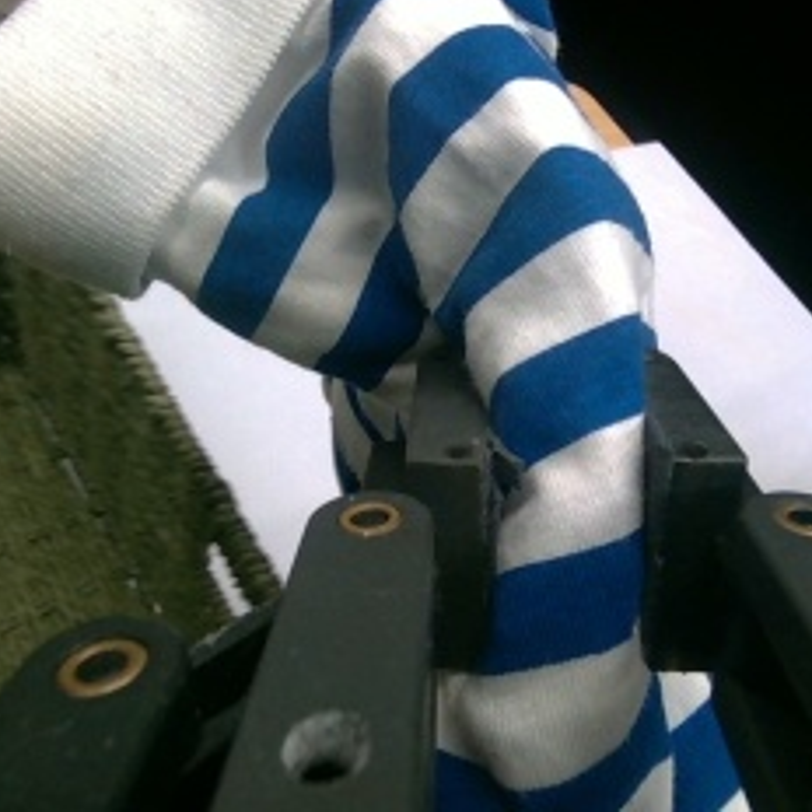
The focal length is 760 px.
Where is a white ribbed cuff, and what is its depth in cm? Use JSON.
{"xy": [57, 138], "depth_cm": 9.4}
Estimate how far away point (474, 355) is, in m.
0.090
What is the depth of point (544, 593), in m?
0.081
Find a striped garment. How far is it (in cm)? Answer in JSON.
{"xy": [299, 141], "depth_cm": 9.9}
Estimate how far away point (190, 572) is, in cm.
23.3
